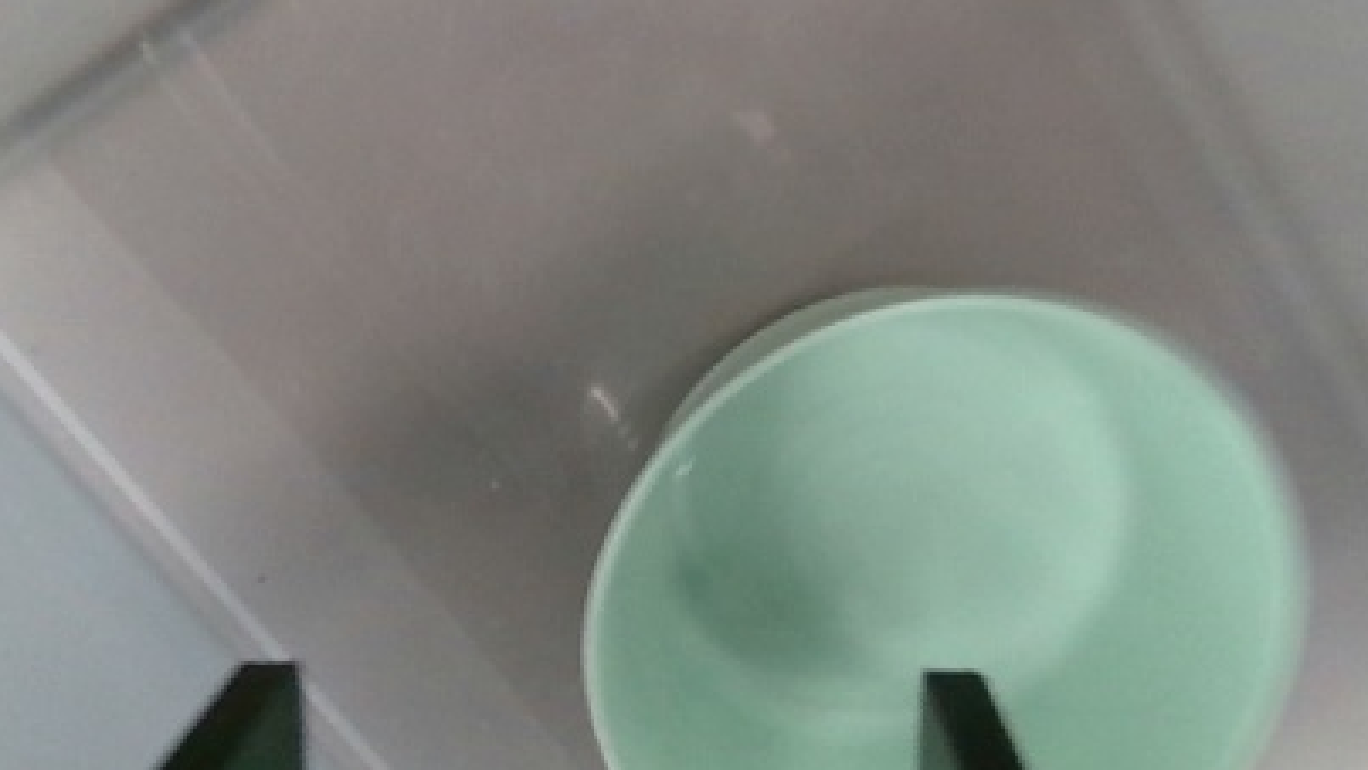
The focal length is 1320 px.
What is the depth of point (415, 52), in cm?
23.5
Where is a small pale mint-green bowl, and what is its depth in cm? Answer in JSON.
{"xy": [908, 483], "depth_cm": 26.0}
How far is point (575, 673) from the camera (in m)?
0.268
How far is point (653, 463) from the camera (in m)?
0.245
